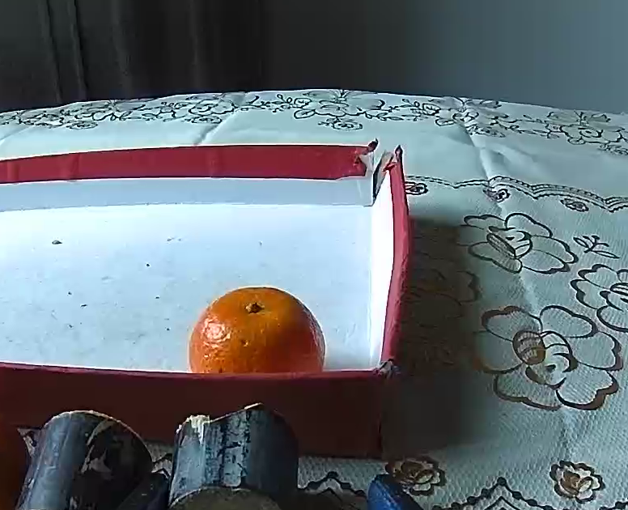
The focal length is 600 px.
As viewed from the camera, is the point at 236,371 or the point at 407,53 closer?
the point at 236,371

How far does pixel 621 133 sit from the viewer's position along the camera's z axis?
502mm

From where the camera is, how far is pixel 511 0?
0.99 meters

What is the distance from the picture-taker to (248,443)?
0.12 m

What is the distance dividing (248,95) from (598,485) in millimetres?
498

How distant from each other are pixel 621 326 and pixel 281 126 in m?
0.32

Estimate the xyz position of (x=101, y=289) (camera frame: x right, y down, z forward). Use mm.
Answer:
(-96, 14, 264)

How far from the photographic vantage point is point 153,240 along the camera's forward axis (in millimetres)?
303

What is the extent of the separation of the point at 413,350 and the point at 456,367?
0.02 meters

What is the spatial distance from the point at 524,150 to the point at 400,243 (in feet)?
0.83

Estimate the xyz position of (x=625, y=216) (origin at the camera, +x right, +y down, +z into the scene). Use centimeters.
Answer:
(19.4, -2.9, 34.4)

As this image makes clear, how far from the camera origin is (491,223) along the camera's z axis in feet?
1.07

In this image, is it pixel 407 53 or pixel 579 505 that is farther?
pixel 407 53

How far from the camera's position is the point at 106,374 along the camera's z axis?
0.529 feet

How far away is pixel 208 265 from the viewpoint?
0.923 feet

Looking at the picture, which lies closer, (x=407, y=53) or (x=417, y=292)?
(x=417, y=292)

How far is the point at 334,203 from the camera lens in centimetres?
33.1

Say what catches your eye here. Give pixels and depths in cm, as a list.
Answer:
- orange (256, 331): 17.9 cm
- red tray (50, 381): 16.4 cm
